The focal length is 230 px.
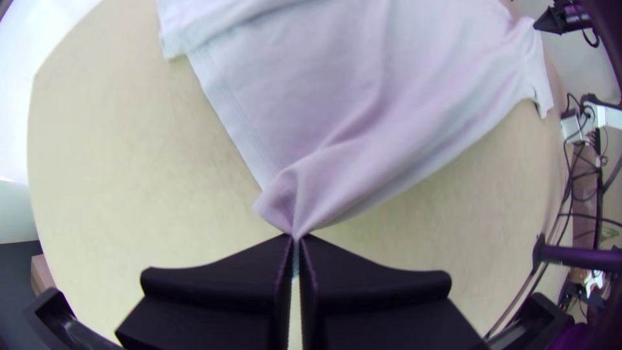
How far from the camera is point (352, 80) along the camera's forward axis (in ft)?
0.56

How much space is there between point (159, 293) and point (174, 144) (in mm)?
149

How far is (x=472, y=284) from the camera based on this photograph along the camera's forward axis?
0.526 ft

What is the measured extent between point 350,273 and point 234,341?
3.2 centimetres

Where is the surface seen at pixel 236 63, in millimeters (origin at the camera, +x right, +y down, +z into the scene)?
(-52, -98, 168)

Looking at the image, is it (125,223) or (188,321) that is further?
(125,223)

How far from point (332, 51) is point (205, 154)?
5.41 inches

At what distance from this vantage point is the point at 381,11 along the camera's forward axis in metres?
0.18

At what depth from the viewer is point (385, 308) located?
38 millimetres

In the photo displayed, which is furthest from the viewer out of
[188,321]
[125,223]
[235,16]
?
[235,16]

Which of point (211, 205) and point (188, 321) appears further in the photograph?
point (211, 205)

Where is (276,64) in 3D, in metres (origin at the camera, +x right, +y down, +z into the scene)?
(-0.017, -0.094, 0.169)

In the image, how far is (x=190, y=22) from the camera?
0.549 ft

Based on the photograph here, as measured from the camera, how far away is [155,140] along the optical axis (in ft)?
0.52

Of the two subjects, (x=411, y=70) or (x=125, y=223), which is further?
(x=411, y=70)

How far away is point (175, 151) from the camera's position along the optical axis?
158mm

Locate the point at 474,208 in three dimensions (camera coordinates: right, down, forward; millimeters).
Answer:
(175, 30, 168)

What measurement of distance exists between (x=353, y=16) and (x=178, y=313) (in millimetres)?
248

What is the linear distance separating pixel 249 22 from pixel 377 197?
0.640 feet

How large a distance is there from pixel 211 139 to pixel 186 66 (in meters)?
0.08

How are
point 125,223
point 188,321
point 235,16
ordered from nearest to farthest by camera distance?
point 188,321 → point 125,223 → point 235,16

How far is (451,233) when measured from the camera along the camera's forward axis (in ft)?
0.54

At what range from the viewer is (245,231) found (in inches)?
6.09
